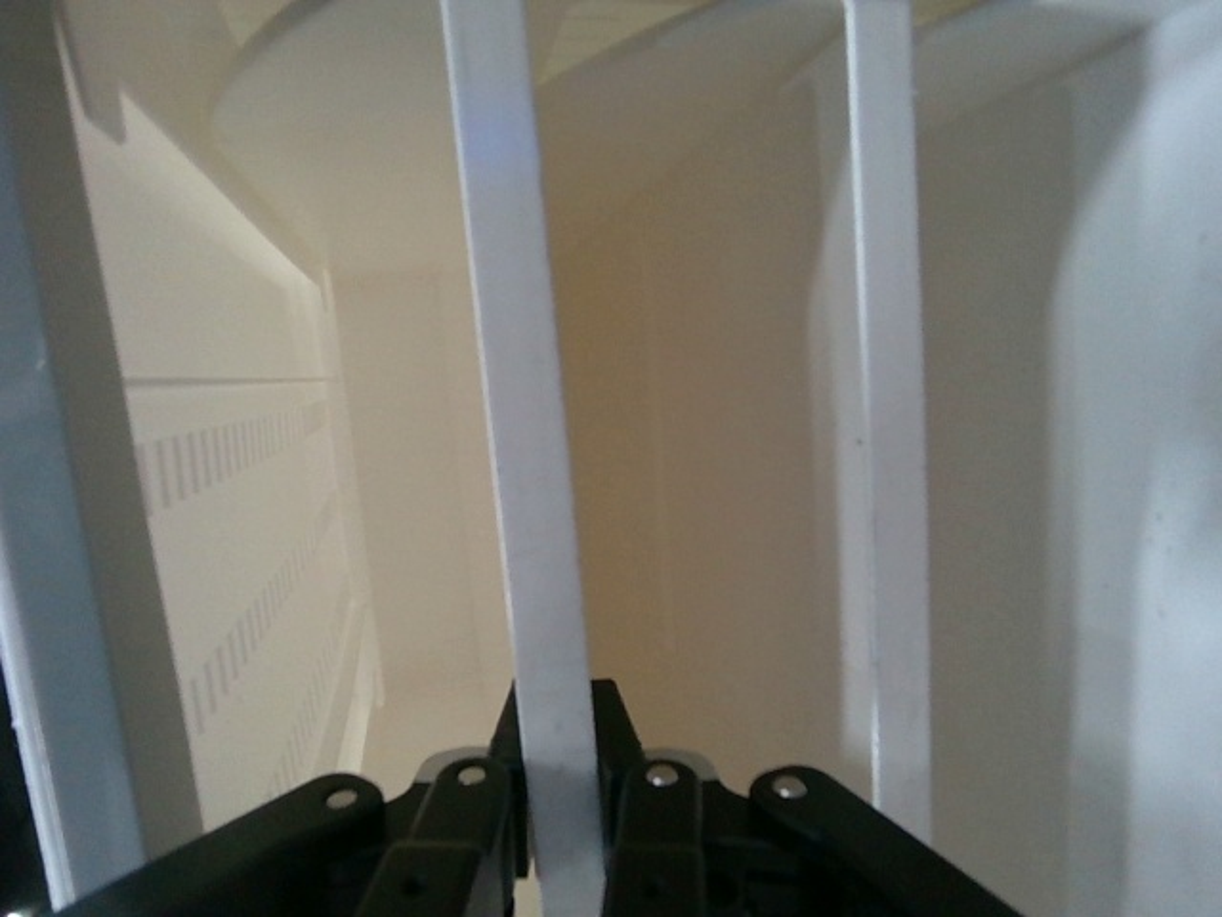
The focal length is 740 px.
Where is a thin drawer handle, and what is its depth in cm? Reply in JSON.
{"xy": [526, 421], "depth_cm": 10.7}
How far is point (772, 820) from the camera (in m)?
0.106
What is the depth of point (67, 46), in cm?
10.6
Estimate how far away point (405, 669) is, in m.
0.463
